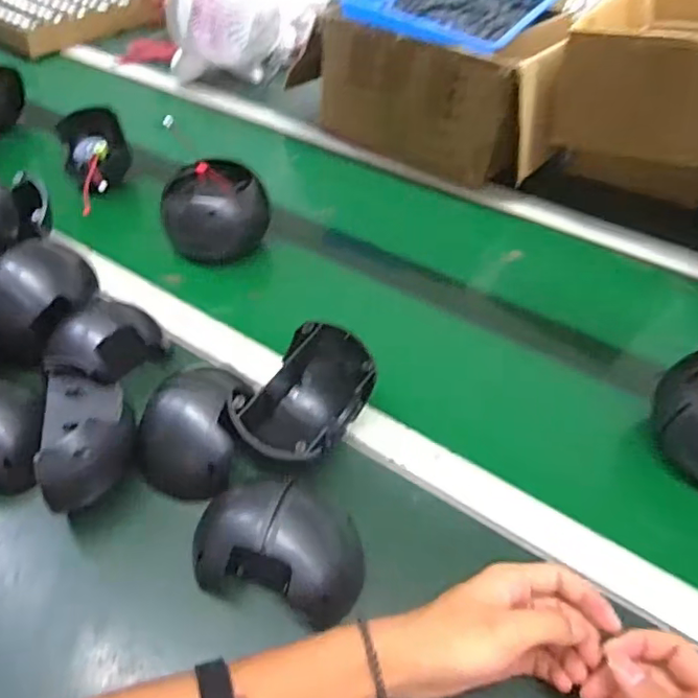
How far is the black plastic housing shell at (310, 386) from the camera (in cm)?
51.6
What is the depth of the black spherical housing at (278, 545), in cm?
45.0
